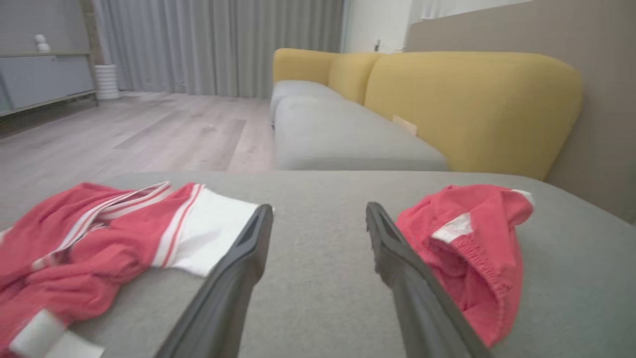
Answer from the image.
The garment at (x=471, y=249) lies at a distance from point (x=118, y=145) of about 1.96 m.
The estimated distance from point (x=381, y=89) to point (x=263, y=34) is 2.67 m.
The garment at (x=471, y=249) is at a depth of 0.22 m.
